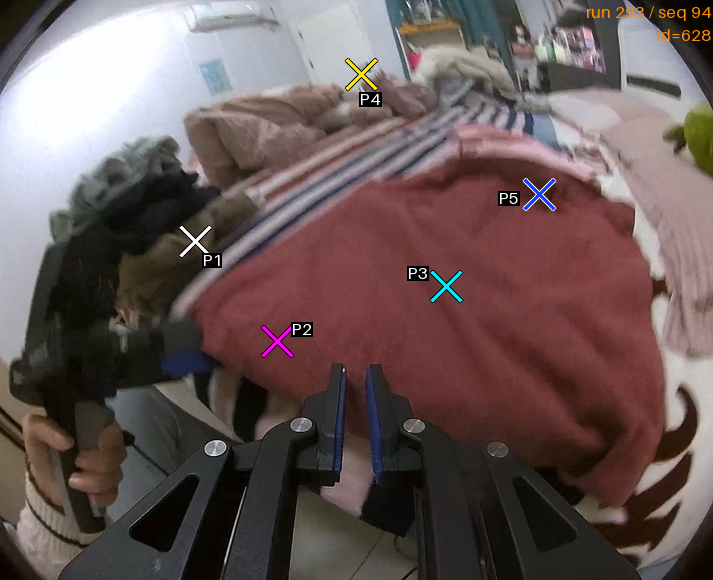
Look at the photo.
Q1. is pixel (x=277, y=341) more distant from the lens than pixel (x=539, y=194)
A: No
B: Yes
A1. A

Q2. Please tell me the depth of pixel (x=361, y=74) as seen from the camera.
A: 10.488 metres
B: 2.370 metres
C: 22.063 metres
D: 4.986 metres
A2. B

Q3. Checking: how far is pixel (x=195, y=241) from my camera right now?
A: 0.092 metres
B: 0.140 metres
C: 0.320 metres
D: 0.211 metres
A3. C

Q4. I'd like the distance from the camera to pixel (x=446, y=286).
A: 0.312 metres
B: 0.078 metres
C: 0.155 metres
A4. C

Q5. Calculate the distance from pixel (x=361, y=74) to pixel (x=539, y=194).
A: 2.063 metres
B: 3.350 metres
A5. B

